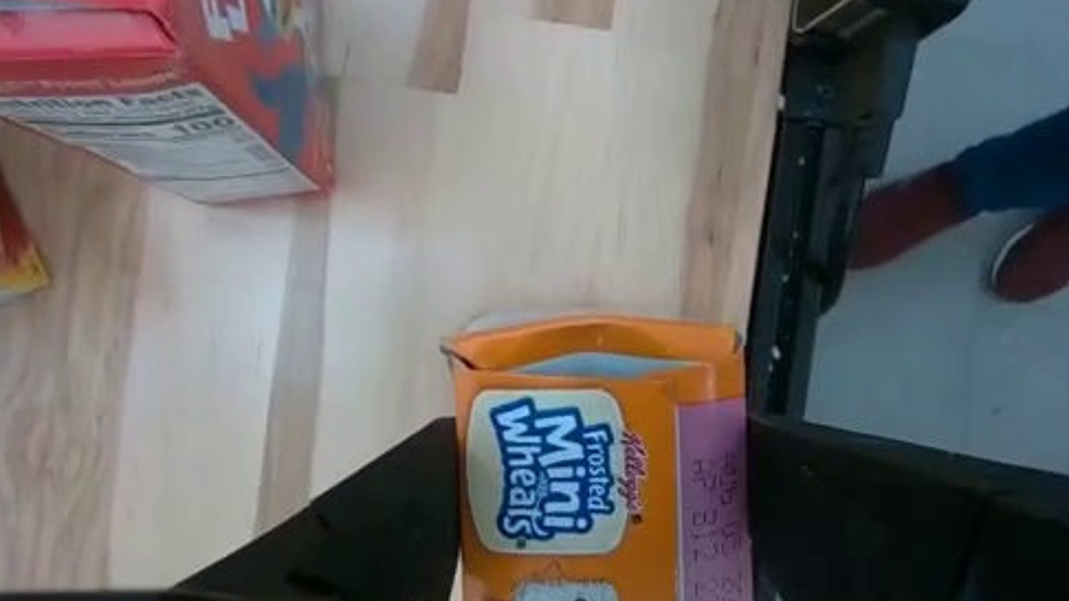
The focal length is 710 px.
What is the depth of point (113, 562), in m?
0.219
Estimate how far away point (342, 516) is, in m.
0.073
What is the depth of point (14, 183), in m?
0.213
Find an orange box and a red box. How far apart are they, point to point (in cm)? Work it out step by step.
Orange box: at (601, 397), depth ≈ 9.6 cm
Red box: at (122, 34), depth ≈ 9.6 cm
Difference across the image ≈ 8.2 cm
Depth difference = 9.6 - 9.6 = 0.0 cm
Total distance = sqrt(difference across the image^2 + depth difference^2) = sqrt(8.2^2 + 0.0^2) = 8.2 cm
